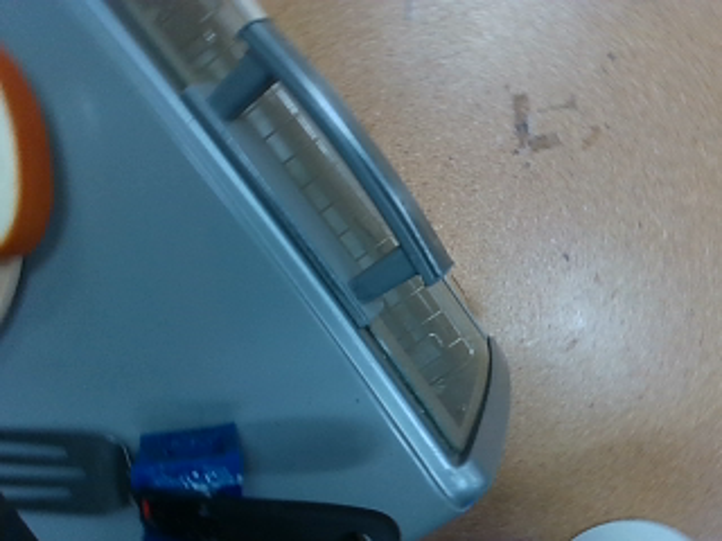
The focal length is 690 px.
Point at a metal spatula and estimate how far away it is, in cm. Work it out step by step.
Position in the image: (73, 472)
Edge pixels: (65, 431), (65, 512)
Apparent size = 512 - 431 = 81 px
Real size ~ 3.9 cm
Distance = focal length * real size / apparent size = 690 * 3.9 / 81 = 33.2 cm
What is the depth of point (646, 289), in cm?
53.2
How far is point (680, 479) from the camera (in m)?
0.55
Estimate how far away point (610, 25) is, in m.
0.51
